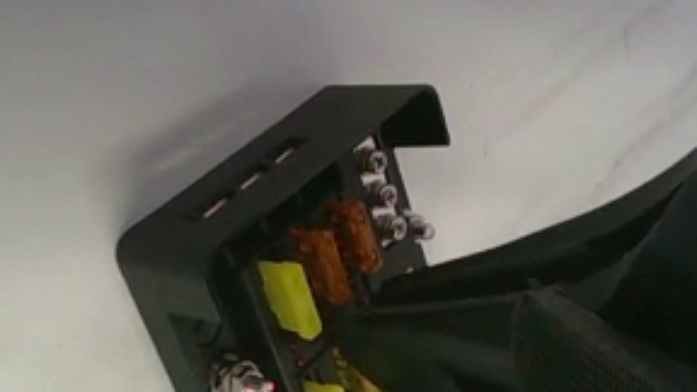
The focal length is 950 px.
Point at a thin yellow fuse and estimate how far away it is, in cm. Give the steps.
Position in the image: (284, 279)
Opposite edges: (278, 261), (303, 337)
Span in pixels = √((303 − 278)² + (337 − 261)²) = 80 px
Real span ≈ 1.9 cm
Depth = focal length × real span ÷ span in pixels = 950 × 1.9 ÷ 80 = 22.6 cm
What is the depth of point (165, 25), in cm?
22.3
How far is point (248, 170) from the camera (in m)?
0.230
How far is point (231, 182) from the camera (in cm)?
22.5
